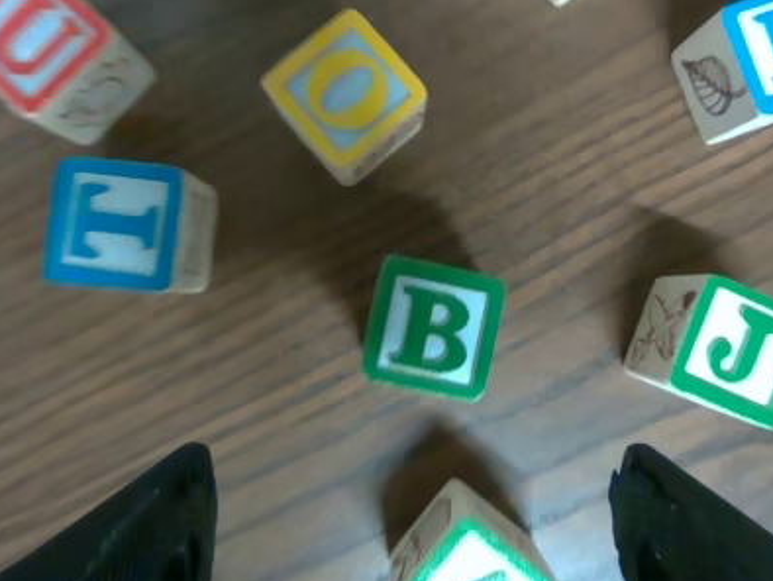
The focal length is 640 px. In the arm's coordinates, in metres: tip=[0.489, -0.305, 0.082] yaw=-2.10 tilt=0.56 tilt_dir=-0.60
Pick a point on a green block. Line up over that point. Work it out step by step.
Green block: at (436, 313)
Spot straight below the gripper: (390, 405)
Offset right in the image ≈ 0.010 m
Offset up in the image ≈ 0.025 m
Image right, in the arm's axes = (cos(yaw), sin(yaw)) = (cos(-2.10), sin(-2.10)) = (-0.505, -0.863)
Image up, in the arm's axes = (-sin(yaw), cos(yaw)) = (0.863, -0.505)
Move = offset right * image right + offset up * image up = 0.010 * (-0.505, -0.863) + 0.025 * (0.863, -0.505) = (0.017, -0.021) m
Target = tip + move = (0.489, -0.305) + (0.017, -0.021) = (0.506, -0.326) m
Length of the move = sqrt(0.017^2 + (-0.021)^2) = 0.027 m
Lined up before the move (within 0.02 m)? 0.027 >= 0.02, so no
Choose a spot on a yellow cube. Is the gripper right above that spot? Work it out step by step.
Yellow cube: at (346, 89)
Spot straight below the gripper: (390, 405)
Offset right in the image ≈ -0.013 m
Offset up in the image ≈ 0.079 m
Image right, in the arm's axes = (cos(yaw), sin(yaw)) = (cos(-2.10), sin(-2.10)) = (-0.505, -0.863)
Image up, in the arm's axes = (-sin(yaw), cos(yaw)) = (0.863, -0.505)
Move = offset right * image right + offset up * image up = -0.013 * (-0.505, -0.863) + 0.079 * (0.863, -0.505) = (0.075, -0.029) m
Target = tip + move = (0.489, -0.305) + (0.075, -0.029) = (0.564, -0.334) m
Length of the move = sqrt(0.075^2 + (-0.029)^2) = 0.080 m
Lined up (within 0.02 m)? 0.080 >= 0.02, so no
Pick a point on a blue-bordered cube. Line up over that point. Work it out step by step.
Blue-bordered cube: at (768, 61)
Spot straight below the gripper: (390, 405)
Offset right in the image ≈ 0.094 m
Offset up in the image ≈ 0.090 m
Image right, in the arm's axes = (cos(yaw), sin(yaw)) = (cos(-2.10), sin(-2.10)) = (-0.505, -0.863)
Image up, in the arm's axes = (-sin(yaw), cos(yaw)) = (0.863, -0.505)
Move = offset right * image right + offset up * image up = 0.094 * (-0.505, -0.863) + 0.090 * (0.863, -0.505) = (0.030, -0.127) m
Target = tip + move = (0.489, -0.305) + (0.030, -0.127) = (0.519, -0.432) m
Length of the move = sqrt(0.030^2 + (-0.127)^2) = 0.130 m
Lined up before the move (within 0.02 m)? 0.130 >= 0.02, so no
